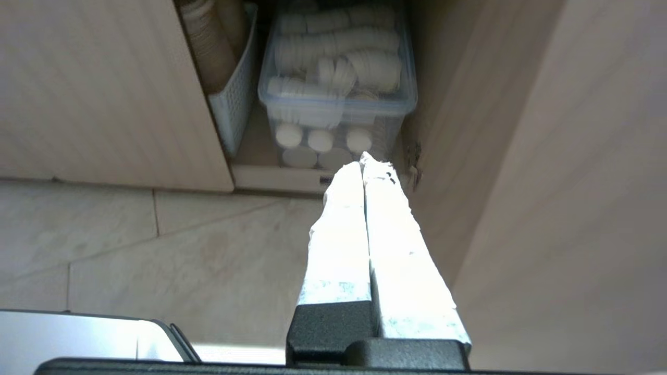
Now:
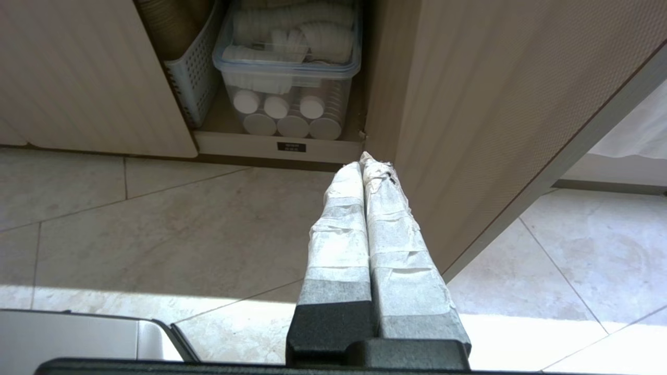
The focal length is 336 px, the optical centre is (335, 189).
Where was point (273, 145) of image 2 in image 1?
[315, 179]
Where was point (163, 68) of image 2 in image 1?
[207, 103]
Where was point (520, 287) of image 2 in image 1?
hidden
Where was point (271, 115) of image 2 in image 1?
[314, 148]
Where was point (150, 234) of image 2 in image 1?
[186, 276]
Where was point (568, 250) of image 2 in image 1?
hidden
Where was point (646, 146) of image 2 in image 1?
out of view
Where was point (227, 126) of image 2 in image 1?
[264, 158]
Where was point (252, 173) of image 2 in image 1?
[290, 206]
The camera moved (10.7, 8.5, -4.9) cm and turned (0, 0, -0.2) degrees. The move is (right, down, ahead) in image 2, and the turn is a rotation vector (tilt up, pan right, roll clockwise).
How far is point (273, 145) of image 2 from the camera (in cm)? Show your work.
Match in image 1: (315, 179)
Lens distortion: small
Corrected for the turn = (315, 179) rotated by (0, 0, 0.2) degrees = (315, 179)
Parallax in x = 315 - 273 = 42 px
Pixels from centre = 315 - 335 = -20 px
Depth = (focal length · move right - pixels from centre · move ahead) / parallax = (336 · 10.7 - (-20) · (-4.9)) / 42 = (3595.2 - 98) / 42 = 3497.2 / 42 = 83.3 cm
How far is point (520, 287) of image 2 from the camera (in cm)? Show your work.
Match in image 1: hidden, so can't triangulate
Depth ≈ 77.3 cm
